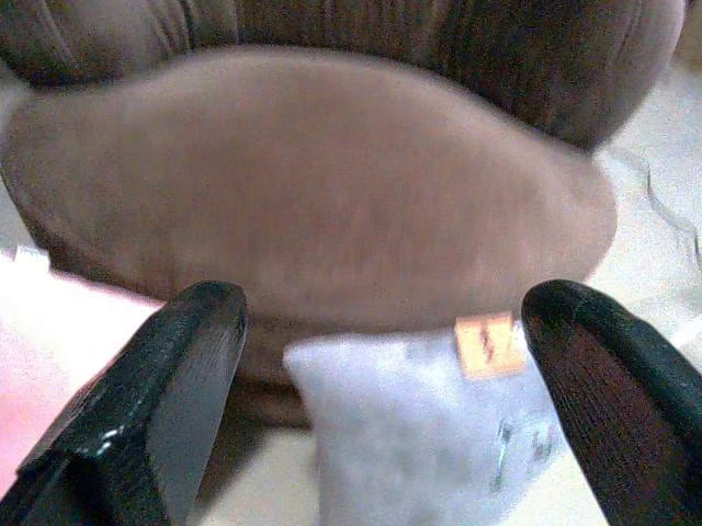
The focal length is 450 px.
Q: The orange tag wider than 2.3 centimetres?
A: yes
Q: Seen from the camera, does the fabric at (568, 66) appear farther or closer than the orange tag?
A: farther
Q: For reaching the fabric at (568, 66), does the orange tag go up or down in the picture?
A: up
